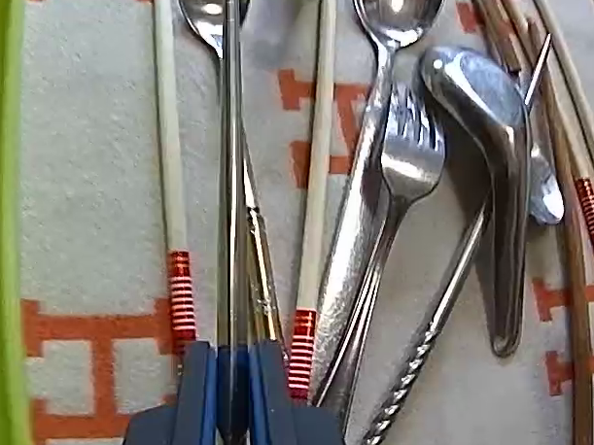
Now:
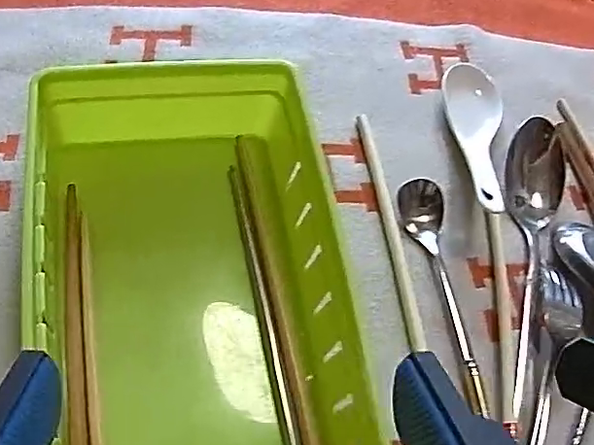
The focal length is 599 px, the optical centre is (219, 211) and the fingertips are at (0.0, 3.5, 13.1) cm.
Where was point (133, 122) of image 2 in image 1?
out of view
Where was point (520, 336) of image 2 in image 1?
[349, 187]
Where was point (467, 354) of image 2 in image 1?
[248, 198]
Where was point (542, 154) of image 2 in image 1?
out of view
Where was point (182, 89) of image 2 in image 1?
out of view
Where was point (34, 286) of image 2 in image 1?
out of view
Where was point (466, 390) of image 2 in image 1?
[240, 252]
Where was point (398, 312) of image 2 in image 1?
[151, 132]
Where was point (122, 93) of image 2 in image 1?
out of view
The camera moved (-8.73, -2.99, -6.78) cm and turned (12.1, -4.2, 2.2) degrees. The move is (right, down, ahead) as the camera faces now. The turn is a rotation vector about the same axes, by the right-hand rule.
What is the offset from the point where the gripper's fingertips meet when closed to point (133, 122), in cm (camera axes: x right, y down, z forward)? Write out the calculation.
Same point in image 1: out of view, so can't triangulate
Depth by eye ≈ 27.7 cm
Right of the camera = (x - centre x) * depth / focal length = (133 - 219) * 27.7 / 599 = -4.0 cm
Down from the camera = (y - centre y) * depth / focal length = (122 - 211) * 27.7 / 599 = -4.1 cm
From the fingertips = (right, down, depth) - fingertips = (-4.0, -4.1, 27.7) - (0.0, 3.5, 13.1) = (-4.0, -7.6, 14.6) cm
Between the fingers? no
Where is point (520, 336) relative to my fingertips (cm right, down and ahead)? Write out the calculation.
Same point in image 1: (349, 187)
Lens distortion: too large to triangulate
Depth by eye ≈ 25.5 cm
Right of the camera ≈ 14.4 cm
Down from the camera ≈ 6.0 cm
From the fingertips = (right, down, depth) - fingertips = (14.4, 6.0, 25.5) - (0.0, 3.5, 13.1) = (14.4, 2.5, 12.4) cm
Between the fingers? no
